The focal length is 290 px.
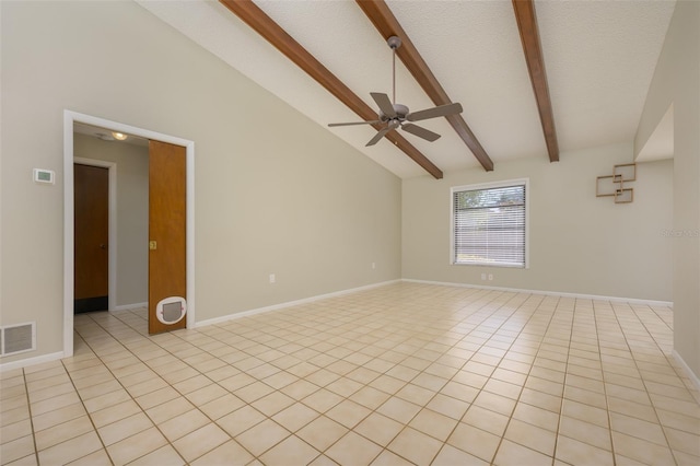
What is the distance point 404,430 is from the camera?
65.1 inches

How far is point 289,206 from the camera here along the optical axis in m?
4.64

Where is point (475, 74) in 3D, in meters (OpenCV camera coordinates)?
(1.57, -1.98, 3.62)

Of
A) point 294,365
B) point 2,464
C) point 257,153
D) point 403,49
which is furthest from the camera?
point 257,153

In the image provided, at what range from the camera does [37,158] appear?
2.53m

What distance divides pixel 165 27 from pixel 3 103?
69.7 inches

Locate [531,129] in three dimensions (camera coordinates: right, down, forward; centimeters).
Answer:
(294, -168, 470)

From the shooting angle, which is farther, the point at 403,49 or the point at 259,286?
the point at 259,286

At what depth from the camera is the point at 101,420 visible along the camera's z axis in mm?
1751

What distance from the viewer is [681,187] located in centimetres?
241

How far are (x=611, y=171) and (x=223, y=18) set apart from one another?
246 inches

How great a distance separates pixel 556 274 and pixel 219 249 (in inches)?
228

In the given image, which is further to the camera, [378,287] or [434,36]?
[378,287]

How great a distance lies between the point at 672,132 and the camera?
341 centimetres

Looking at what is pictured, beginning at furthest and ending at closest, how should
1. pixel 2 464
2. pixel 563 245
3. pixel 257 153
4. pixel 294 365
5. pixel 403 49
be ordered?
pixel 563 245 > pixel 257 153 > pixel 403 49 > pixel 294 365 > pixel 2 464

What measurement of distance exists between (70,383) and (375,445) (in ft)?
7.75

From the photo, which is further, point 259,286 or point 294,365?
point 259,286

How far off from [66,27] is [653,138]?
6.53 meters

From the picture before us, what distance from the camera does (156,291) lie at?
3281 millimetres

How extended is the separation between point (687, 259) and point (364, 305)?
3589mm

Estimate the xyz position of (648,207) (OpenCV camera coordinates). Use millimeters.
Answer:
(4787, -413, 4637)

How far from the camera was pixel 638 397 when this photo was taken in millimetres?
1997

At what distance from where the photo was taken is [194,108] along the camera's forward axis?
355cm
